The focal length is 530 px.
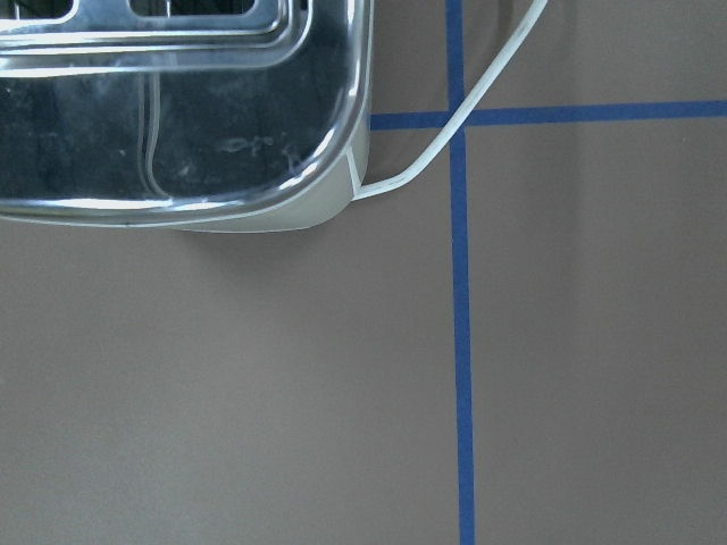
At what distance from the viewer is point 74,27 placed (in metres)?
0.153

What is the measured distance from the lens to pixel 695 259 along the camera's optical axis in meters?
0.335

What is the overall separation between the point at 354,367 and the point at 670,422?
0.687 feet

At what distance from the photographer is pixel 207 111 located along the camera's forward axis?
15.2 centimetres

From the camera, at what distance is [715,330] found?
338 millimetres

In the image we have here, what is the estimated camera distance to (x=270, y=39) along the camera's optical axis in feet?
0.498

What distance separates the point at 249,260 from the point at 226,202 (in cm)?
18.9

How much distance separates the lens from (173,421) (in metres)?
0.352

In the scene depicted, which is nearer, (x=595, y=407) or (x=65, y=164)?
(x=65, y=164)

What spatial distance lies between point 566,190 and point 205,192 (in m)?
0.252

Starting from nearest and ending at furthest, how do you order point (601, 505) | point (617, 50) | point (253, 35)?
point (253, 35) < point (617, 50) < point (601, 505)

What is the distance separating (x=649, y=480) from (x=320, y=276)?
255 mm

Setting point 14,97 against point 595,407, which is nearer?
point 14,97

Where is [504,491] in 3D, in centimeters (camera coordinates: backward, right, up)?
(-35.0, 9.4, -14.4)

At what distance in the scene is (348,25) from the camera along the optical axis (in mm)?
152

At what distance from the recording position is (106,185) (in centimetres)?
15.6

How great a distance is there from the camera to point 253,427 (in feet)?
1.151

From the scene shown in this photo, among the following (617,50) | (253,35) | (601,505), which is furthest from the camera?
(601,505)

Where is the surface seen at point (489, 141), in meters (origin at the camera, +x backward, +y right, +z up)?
(-0.334, 0.079, 0.084)

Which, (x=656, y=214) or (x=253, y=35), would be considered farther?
(x=656, y=214)

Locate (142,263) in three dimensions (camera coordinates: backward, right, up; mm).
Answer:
(-345, -145, 7)

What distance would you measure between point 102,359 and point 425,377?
8.43 inches

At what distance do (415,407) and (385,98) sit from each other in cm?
20.0
